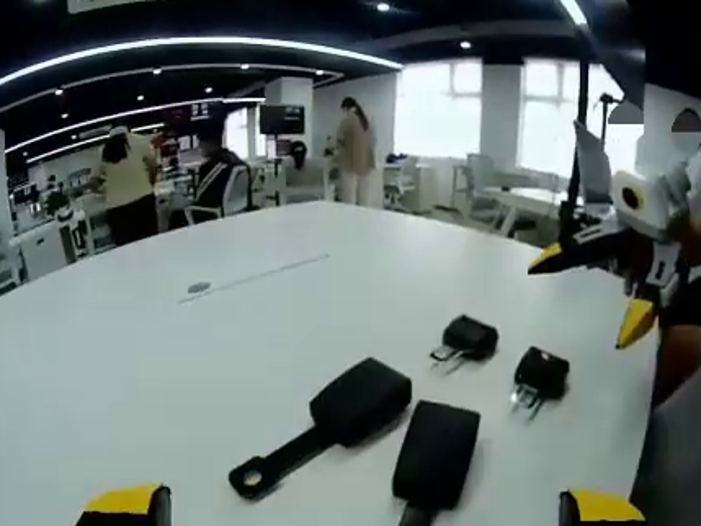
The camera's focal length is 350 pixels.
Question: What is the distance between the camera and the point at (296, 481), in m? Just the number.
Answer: 0.207

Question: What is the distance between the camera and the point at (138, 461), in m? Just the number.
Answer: 0.211

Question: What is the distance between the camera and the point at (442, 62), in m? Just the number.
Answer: 4.275

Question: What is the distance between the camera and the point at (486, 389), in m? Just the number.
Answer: 0.295

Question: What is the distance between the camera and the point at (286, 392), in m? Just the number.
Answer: 0.300

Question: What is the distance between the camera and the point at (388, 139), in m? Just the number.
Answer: 5.211

